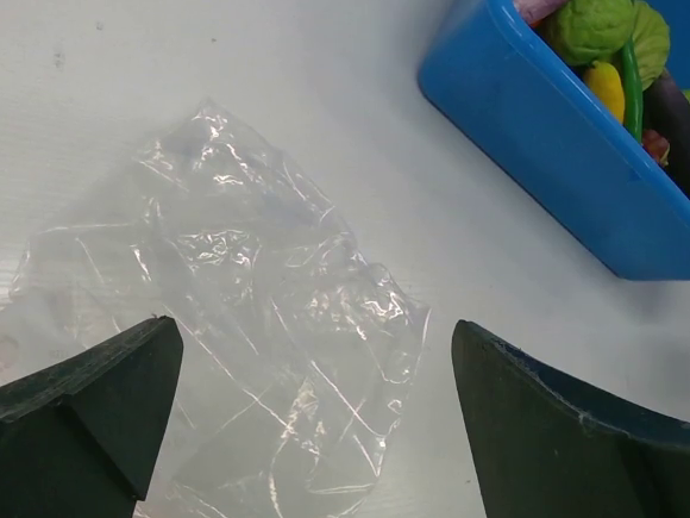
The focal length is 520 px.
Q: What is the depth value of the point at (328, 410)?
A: 36 centimeters
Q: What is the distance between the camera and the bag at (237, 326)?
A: 33 centimeters
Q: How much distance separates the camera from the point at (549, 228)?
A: 52 centimeters
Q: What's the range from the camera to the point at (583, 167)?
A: 43 centimeters
